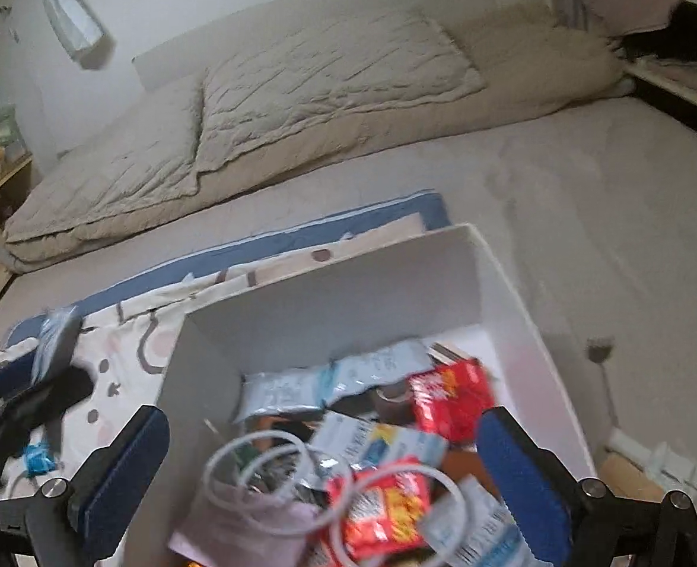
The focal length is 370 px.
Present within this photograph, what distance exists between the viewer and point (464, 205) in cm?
52.0

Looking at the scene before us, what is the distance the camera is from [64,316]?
12.5 cm

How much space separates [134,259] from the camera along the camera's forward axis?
2.251 ft

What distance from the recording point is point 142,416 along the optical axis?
0.293 ft

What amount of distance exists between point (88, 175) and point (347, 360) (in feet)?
2.929

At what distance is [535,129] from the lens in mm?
661

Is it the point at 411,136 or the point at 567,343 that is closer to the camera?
the point at 567,343

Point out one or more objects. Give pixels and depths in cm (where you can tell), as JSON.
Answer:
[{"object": "white box", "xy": [321, 276], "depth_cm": 29.3}, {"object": "coiled white cable", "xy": [380, 538]}, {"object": "blue sachet", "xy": [39, 458], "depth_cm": 31.7}]

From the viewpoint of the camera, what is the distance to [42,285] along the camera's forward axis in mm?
729

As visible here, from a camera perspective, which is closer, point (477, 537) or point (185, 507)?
point (477, 537)

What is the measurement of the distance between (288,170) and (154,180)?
1.067ft

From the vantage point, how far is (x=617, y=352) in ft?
0.934

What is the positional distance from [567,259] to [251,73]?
780 millimetres

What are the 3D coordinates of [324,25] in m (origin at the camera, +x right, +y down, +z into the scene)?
(-0.051, -0.682, 0.791)

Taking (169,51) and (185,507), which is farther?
(169,51)

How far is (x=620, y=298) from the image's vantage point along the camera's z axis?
32.7cm

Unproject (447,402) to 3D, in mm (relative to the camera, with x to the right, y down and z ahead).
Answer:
(76, 89, 261)

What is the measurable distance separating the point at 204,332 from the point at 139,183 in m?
0.632
